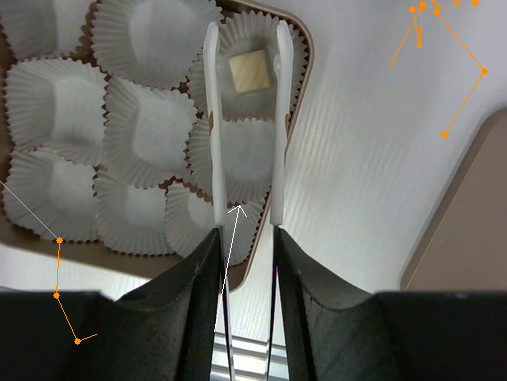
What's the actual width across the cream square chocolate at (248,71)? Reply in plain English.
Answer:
About 0.9 inches across.
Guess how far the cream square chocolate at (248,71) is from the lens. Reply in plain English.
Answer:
8.1 inches or so.
